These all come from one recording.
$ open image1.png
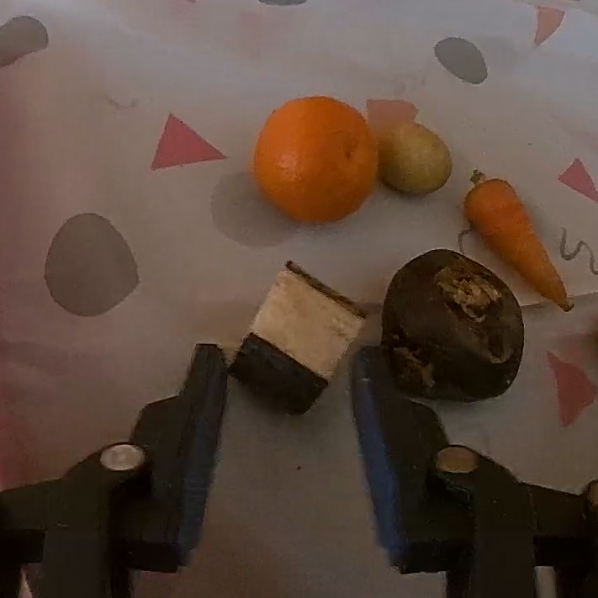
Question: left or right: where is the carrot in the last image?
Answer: right

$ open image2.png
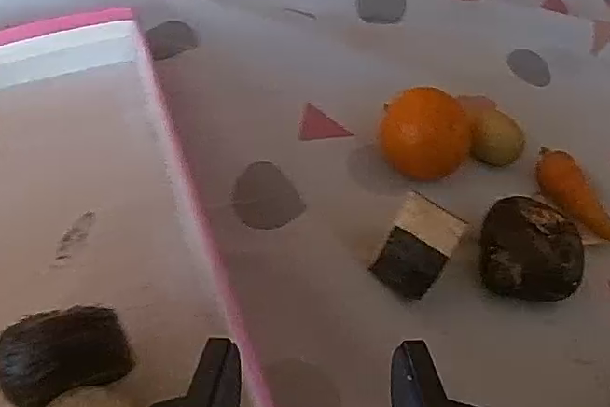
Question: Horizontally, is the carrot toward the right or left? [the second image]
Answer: right

